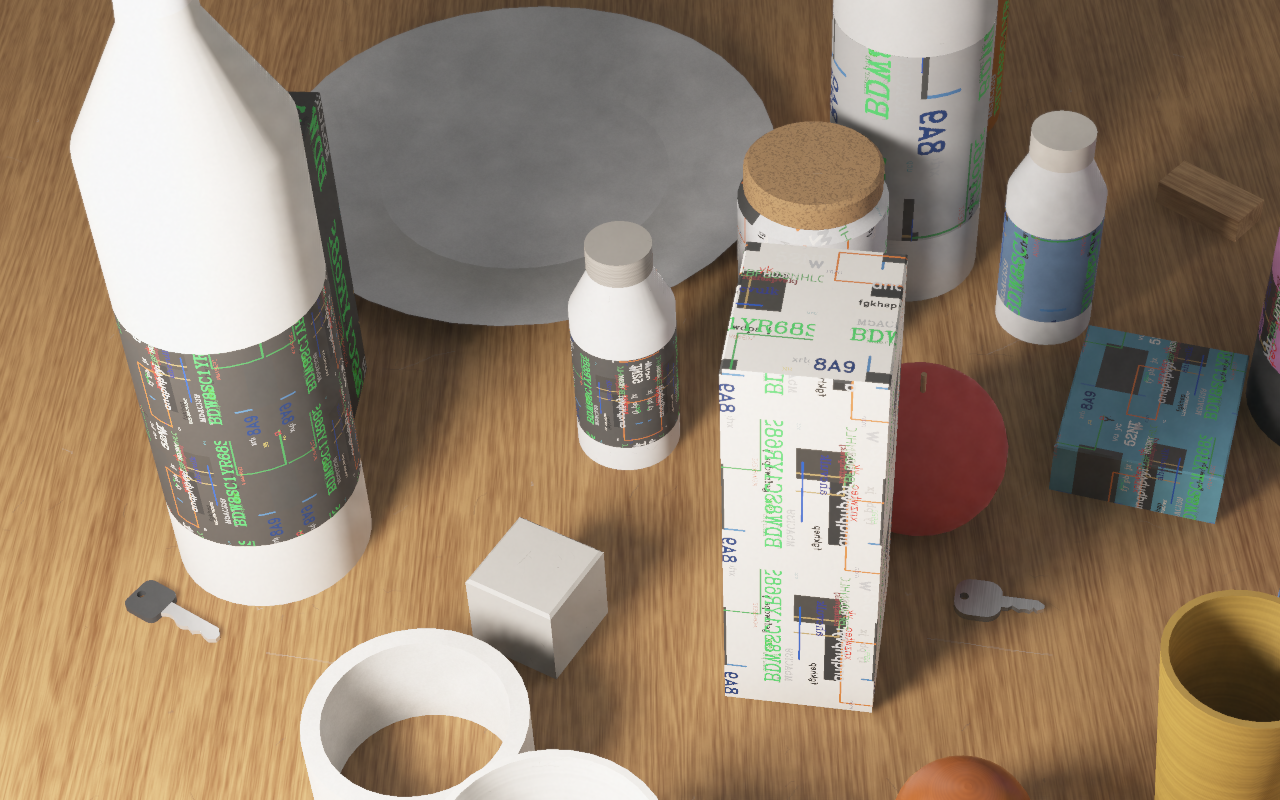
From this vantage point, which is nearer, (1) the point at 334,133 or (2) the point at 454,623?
(2) the point at 454,623

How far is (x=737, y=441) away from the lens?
0.85 meters

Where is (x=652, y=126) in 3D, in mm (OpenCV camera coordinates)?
(7, -149, 1231)

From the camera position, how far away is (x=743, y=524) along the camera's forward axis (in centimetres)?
87.8

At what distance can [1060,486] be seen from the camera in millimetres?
1031

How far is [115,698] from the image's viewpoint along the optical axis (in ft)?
3.18

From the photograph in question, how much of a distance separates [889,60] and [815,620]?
0.27 meters

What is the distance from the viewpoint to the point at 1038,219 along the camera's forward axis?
41.36 inches

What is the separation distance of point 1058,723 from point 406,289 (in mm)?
396

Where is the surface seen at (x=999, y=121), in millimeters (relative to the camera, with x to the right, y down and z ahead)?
(196, -152, 1229)

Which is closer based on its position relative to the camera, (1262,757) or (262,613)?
(1262,757)

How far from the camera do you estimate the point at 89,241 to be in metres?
1.19

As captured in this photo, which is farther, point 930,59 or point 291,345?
point 930,59

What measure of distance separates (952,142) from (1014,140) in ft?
0.54

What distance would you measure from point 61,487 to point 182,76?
301 millimetres

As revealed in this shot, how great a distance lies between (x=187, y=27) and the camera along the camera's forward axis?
82.5cm

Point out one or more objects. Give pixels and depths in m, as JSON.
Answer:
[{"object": "plate", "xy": [530, 157], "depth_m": 1.216}]

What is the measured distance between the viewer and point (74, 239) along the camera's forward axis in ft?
3.90
